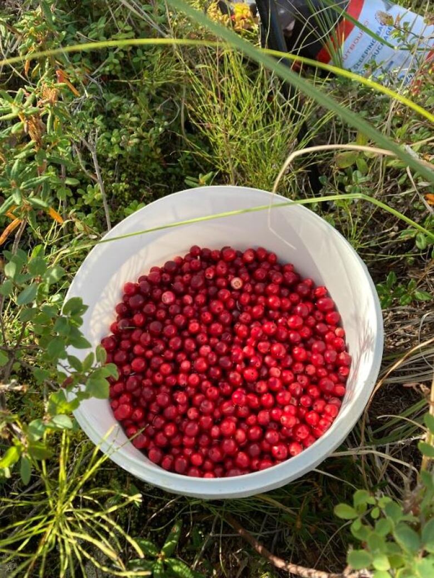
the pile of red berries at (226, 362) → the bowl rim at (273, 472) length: 128 millimetres.
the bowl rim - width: 208 millimetres.
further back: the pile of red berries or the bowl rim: The pile of red berries.
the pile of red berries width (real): 186 millimetres.
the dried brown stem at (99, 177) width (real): 4 millimetres.
